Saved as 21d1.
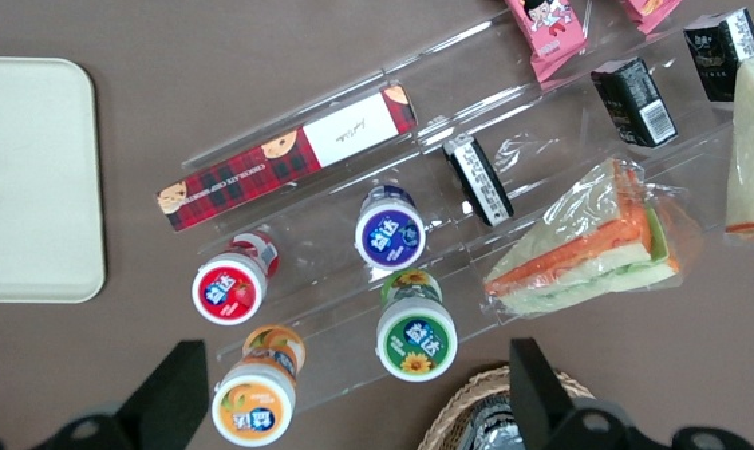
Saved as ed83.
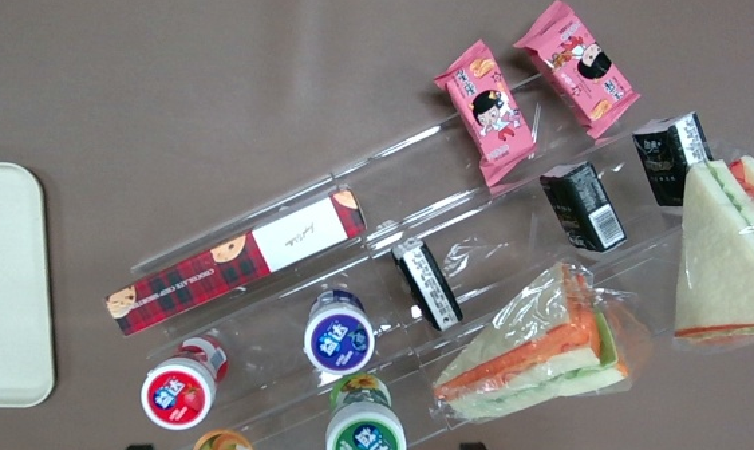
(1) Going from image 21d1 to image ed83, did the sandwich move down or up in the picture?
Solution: down
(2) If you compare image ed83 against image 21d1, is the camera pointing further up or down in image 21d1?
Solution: down
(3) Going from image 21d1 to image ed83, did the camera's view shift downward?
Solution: no
